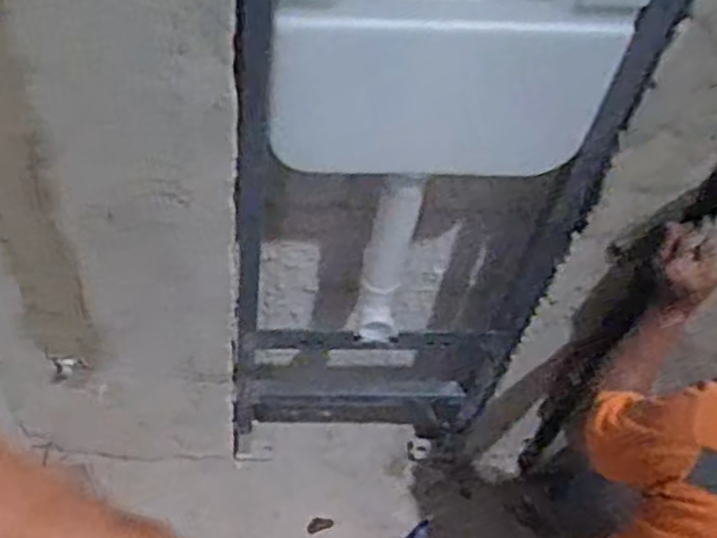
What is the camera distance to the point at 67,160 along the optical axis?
35.89 inches

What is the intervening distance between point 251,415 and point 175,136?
2.436 ft

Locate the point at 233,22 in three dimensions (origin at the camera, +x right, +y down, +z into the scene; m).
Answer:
(-0.129, -0.253, 0.807)

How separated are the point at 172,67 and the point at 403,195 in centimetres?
39.2

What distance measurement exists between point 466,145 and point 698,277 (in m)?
0.357

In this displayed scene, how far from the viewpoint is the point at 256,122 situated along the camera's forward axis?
92.9cm

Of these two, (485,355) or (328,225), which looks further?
(485,355)

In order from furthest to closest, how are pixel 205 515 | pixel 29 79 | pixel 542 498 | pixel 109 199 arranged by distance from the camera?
1. pixel 542 498
2. pixel 205 515
3. pixel 109 199
4. pixel 29 79

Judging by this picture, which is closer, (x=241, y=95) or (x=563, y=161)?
(x=241, y=95)

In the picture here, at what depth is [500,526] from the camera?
158.9cm

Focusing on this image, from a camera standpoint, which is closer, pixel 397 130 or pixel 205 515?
pixel 397 130

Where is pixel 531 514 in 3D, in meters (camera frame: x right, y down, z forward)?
(0.330, 0.475, 1.579)

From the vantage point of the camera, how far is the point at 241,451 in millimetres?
1519

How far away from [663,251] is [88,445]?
3.143ft

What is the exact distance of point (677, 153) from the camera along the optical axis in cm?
104.5

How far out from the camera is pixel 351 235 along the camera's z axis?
1274mm

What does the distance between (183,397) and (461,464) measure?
0.603m

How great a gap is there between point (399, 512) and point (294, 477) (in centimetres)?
22.5

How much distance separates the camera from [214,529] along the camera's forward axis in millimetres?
1410

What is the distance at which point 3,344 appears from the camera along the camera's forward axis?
1.199 metres

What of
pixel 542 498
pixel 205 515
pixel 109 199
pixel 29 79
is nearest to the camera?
pixel 29 79

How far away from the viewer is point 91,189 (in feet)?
3.092

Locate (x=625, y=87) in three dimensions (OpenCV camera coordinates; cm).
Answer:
(30.5, -21.0, 96.6)
